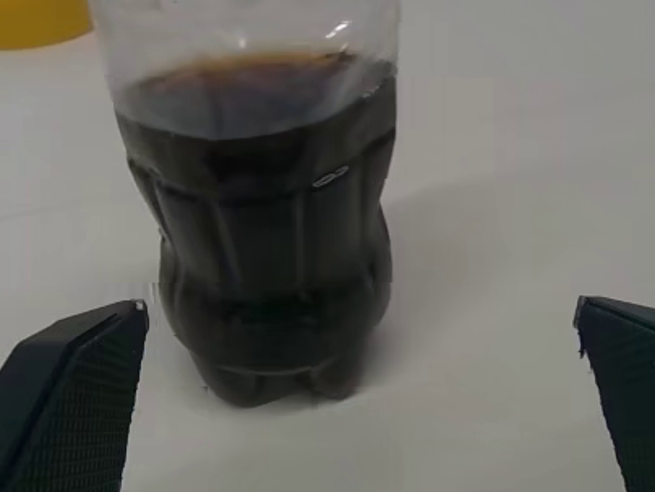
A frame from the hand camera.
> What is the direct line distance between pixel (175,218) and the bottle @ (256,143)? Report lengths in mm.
29 millimetres
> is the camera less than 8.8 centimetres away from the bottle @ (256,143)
no
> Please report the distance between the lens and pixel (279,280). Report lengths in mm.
146 millimetres
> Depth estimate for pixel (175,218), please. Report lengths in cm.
14.0 centimetres
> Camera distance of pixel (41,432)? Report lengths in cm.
6.4 centimetres
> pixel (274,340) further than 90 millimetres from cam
yes
